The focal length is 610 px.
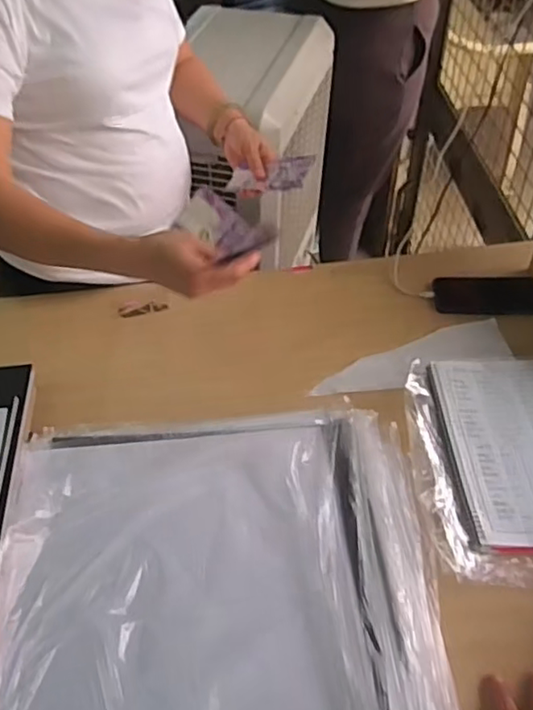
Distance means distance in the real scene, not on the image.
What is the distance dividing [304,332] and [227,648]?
492mm

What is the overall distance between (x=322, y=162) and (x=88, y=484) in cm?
142.3

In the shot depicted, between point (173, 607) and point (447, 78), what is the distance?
1868mm

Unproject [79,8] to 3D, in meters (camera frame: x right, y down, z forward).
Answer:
(-0.266, -0.488, 0.864)

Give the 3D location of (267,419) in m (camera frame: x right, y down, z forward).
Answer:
(0.000, 0.088, 0.823)

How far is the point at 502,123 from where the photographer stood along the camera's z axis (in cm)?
155.1

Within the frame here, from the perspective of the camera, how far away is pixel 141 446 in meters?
0.79

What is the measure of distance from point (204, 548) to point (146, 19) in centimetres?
79.5

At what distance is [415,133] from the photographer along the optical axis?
7.549ft

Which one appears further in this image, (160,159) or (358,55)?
(358,55)

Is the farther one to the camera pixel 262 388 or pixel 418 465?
pixel 262 388

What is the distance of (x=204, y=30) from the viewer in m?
1.56

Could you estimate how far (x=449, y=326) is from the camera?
0.97 m

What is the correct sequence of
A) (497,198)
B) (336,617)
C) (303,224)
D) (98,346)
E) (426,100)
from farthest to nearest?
(426,100) > (303,224) > (497,198) > (98,346) > (336,617)

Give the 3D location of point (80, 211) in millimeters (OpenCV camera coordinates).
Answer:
(-299, -228, 967)

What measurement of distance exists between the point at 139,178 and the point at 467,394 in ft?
1.97

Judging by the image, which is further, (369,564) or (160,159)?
(160,159)

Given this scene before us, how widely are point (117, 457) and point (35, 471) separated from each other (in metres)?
0.10

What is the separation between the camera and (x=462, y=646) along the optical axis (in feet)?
2.16

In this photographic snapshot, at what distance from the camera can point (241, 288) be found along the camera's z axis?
1048 millimetres

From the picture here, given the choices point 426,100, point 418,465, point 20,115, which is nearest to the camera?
point 418,465

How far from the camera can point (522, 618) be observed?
673 mm

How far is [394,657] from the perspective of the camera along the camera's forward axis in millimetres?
597
